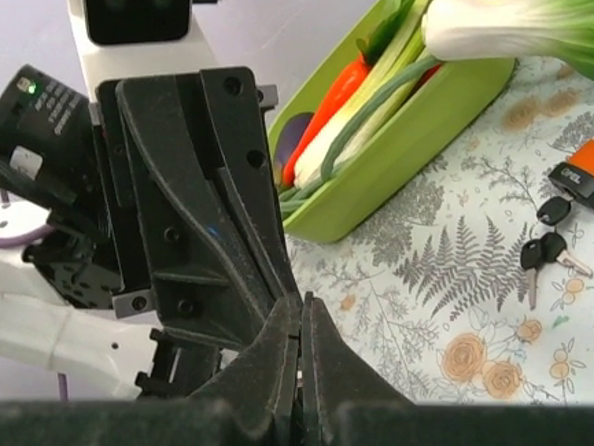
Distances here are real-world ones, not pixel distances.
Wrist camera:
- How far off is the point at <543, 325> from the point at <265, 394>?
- About 34.0 cm
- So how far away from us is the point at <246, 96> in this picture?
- About 21.6 cm
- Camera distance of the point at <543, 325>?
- About 36.9 cm
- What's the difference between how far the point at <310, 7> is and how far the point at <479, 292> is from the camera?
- About 41.6 cm
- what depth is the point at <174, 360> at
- About 51.3 cm
